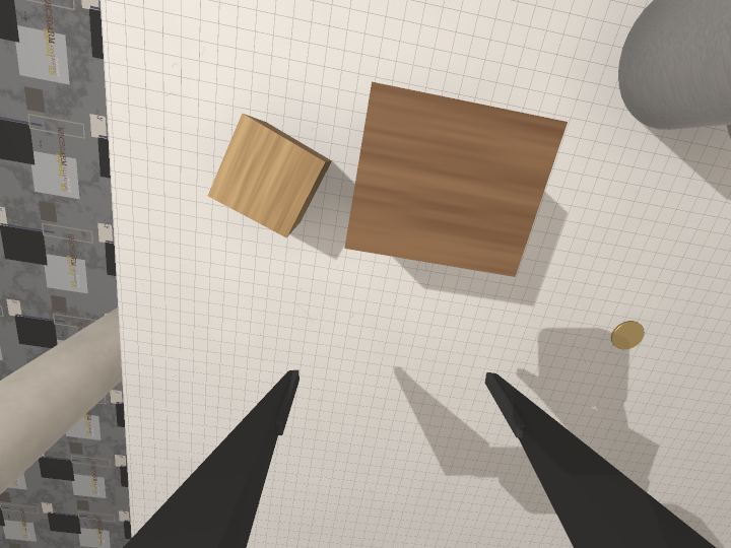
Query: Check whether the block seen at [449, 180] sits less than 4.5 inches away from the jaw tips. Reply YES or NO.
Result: YES.
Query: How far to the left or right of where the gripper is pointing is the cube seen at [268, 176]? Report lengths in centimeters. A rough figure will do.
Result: Left 6 centimeters.
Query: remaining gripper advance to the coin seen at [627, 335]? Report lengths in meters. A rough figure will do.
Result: 0.10 meters.
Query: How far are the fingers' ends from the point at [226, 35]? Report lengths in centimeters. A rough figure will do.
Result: 20 centimeters.
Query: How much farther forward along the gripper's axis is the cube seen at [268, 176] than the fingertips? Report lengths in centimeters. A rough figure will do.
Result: 5 centimeters.
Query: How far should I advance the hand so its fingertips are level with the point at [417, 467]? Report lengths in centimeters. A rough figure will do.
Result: 11 centimeters.
